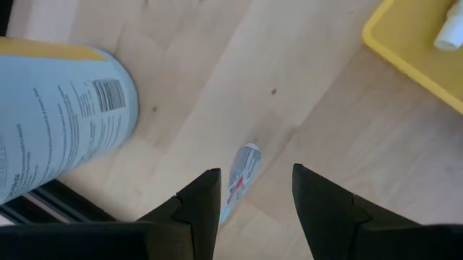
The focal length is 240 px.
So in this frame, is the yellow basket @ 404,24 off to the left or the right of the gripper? Right
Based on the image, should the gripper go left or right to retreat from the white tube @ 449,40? Left
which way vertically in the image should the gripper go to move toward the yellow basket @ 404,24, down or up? Up
